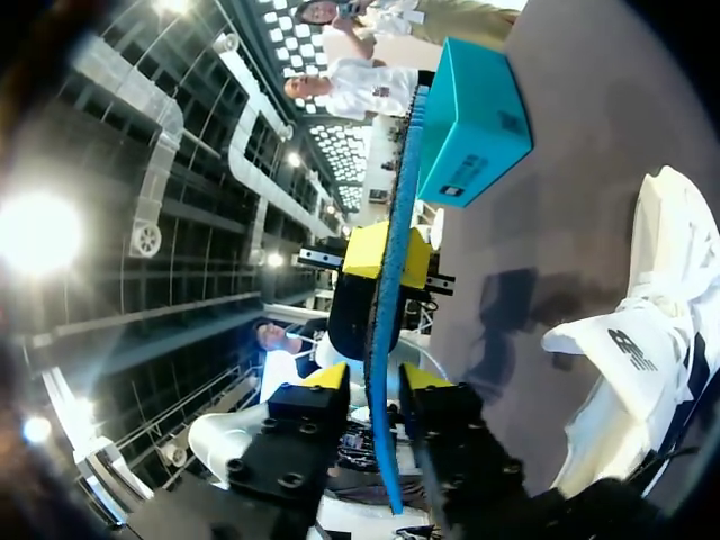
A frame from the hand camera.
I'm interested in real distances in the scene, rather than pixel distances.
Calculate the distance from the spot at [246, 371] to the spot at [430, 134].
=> 745.8 centimeters.
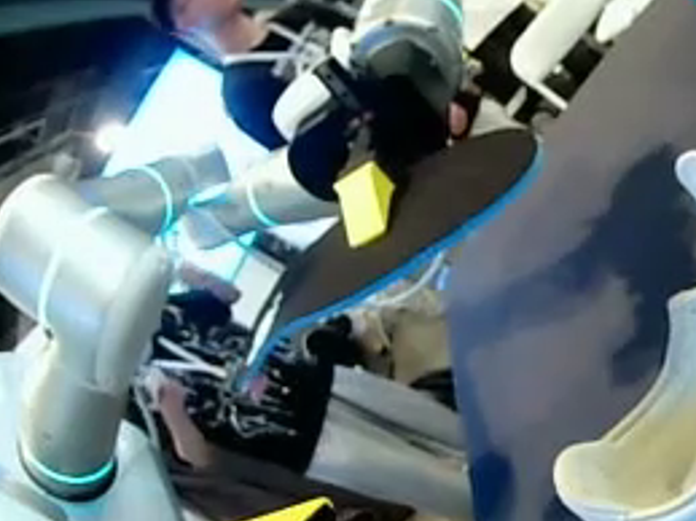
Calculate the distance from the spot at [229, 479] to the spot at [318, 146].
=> 295.5 centimeters.
